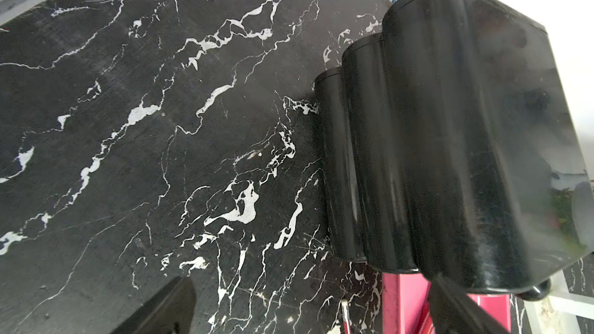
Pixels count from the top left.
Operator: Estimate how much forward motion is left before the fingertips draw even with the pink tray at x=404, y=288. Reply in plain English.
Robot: Measured along the approach axis, the fingertips are short of the pink tray at x=404, y=288 by 79 mm.
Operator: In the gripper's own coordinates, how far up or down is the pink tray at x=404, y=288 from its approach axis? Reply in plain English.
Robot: The up/down offset of the pink tray at x=404, y=288 from the tool axis, in the gripper frame, is 109 mm down.
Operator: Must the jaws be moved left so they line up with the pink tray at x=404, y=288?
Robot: no
